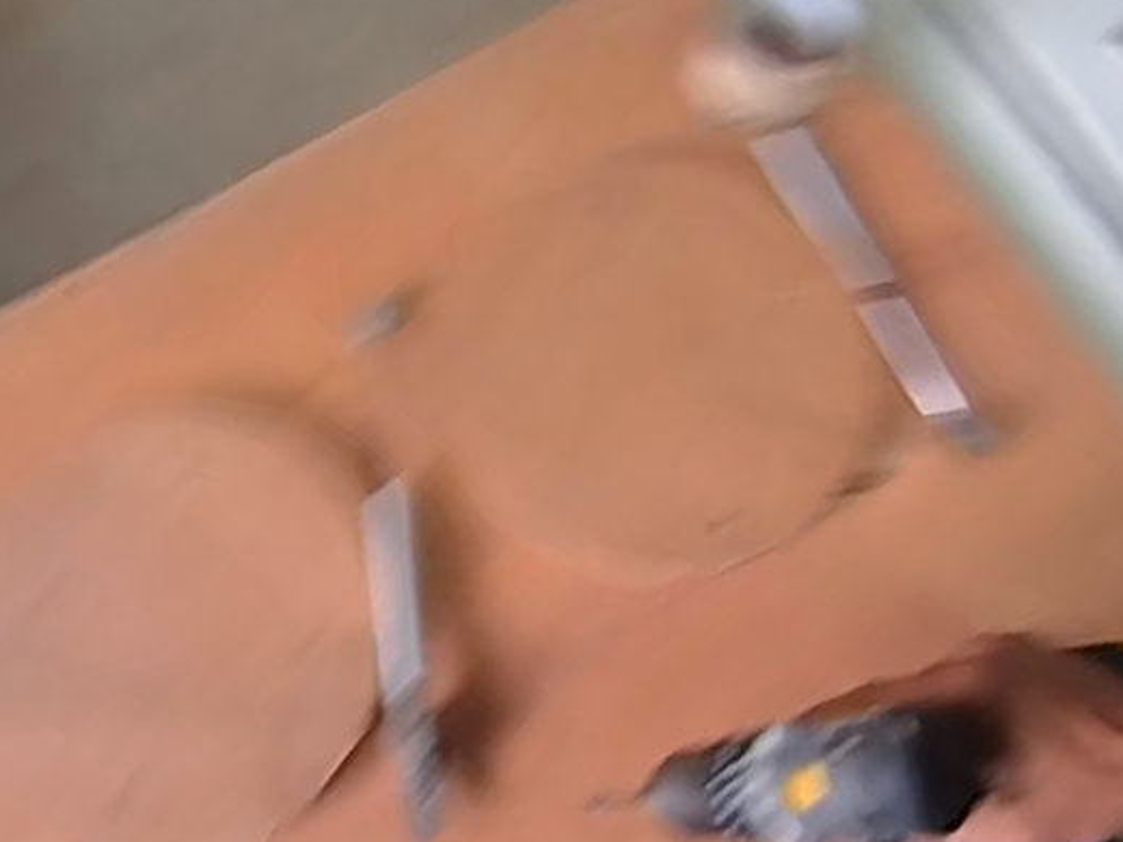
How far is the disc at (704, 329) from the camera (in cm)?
74.9
